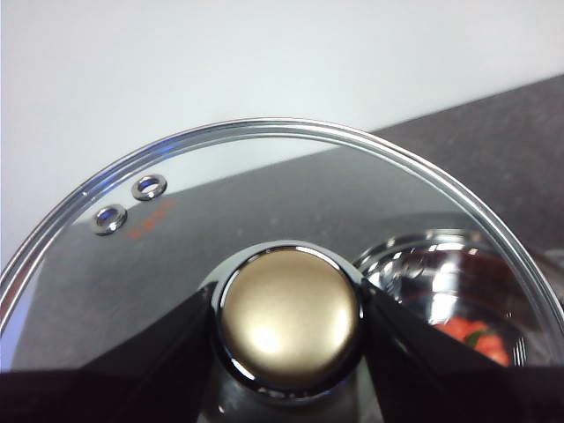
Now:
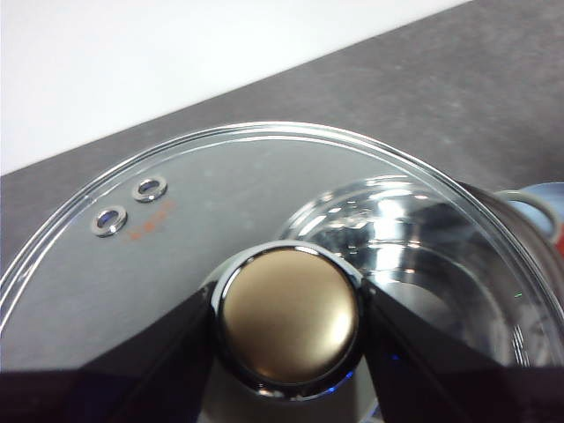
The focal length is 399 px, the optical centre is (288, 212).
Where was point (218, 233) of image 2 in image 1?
hidden
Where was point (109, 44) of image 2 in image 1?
[199, 112]
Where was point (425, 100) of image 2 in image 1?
[476, 171]
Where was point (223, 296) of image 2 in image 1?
moved
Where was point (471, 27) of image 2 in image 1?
[520, 110]
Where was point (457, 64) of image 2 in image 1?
[507, 142]
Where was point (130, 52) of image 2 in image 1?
[215, 119]
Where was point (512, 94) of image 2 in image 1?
[562, 171]
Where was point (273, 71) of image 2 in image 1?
hidden
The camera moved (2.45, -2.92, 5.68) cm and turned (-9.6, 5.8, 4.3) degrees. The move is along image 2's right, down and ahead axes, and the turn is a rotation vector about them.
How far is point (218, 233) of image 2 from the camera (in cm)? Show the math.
Match in image 1: hidden, so can't triangulate
Depth by eye ≈ 17.6 cm
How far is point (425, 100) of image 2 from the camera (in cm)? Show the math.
Match in image 1: (476, 171)
Lens distortion: small
With the camera's turn undone = (476, 171) rotated by (9.6, -5.8, -4.3) degrees = (428, 92)
Shift in y = 92 − 100 = -8 px, too small to triangulate
Depth by eye ≈ 68.7 cm
